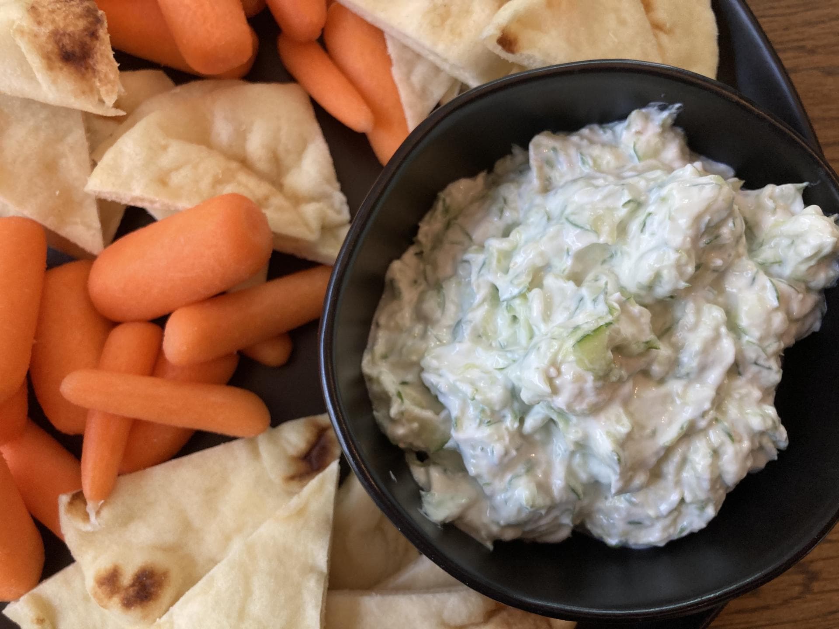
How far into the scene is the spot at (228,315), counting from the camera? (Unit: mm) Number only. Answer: 301
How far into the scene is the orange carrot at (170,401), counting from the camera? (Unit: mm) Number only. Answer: 299
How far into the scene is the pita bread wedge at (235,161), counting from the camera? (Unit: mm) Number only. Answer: 312
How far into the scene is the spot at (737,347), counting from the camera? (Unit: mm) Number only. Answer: 250
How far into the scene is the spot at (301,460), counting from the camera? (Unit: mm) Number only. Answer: 309
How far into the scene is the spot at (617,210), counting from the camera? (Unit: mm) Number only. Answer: 253
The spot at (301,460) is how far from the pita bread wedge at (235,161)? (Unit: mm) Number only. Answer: 86
